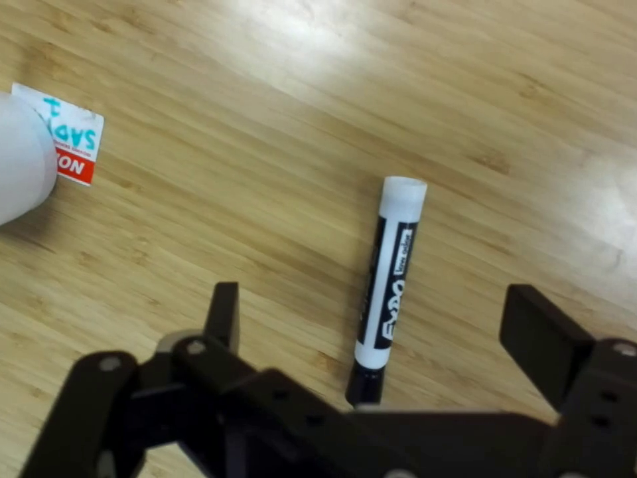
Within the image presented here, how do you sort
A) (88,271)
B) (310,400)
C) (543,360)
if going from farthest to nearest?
1. (88,271)
2. (543,360)
3. (310,400)

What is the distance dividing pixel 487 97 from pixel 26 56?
216mm

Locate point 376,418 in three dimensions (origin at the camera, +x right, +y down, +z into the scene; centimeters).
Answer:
(1.1, 3.5, 9.4)

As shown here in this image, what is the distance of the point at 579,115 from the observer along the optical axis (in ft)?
0.70

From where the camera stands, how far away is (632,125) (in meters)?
0.21

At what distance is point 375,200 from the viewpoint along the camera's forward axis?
23.2 centimetres

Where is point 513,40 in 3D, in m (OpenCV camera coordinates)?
(0.079, -0.081, 0.206)

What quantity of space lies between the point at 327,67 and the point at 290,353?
148 millimetres

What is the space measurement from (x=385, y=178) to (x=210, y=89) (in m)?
0.09

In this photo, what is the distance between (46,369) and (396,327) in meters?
0.21

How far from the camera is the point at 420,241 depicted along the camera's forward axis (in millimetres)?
237

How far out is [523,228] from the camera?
0.23m

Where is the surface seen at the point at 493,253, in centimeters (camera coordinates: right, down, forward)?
(8.1, 0.7, 23.5)

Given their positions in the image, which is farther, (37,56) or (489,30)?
(37,56)

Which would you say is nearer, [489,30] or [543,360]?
[543,360]

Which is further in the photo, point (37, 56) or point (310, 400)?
point (37, 56)

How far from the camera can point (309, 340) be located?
10.24 inches

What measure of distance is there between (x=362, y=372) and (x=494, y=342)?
0.220ft

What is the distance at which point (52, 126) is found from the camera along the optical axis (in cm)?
23.7

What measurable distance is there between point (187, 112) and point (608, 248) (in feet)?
0.66

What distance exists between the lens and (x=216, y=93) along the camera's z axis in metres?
0.22

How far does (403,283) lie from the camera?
0.23 metres

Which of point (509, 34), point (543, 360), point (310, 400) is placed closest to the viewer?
point (310, 400)
